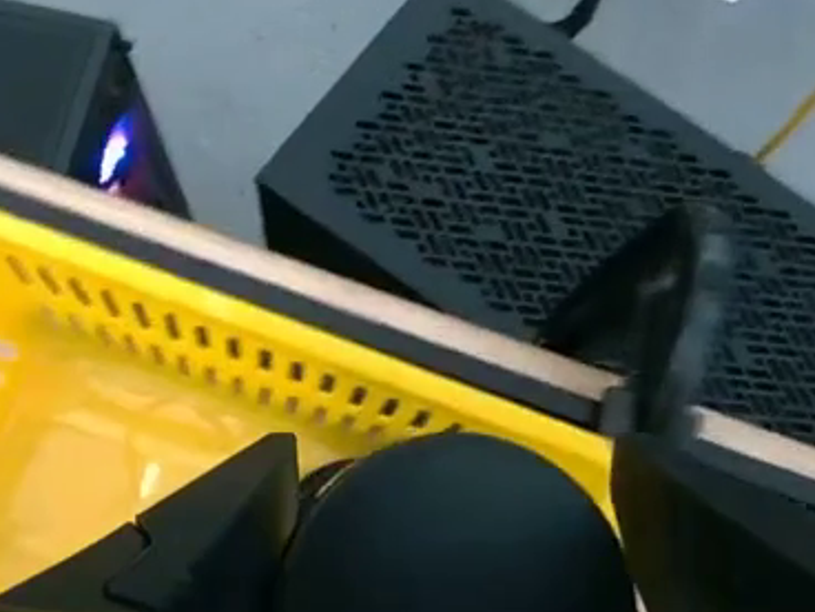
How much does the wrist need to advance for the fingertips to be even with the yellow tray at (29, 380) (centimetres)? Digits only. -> 6.6
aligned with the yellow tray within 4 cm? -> no
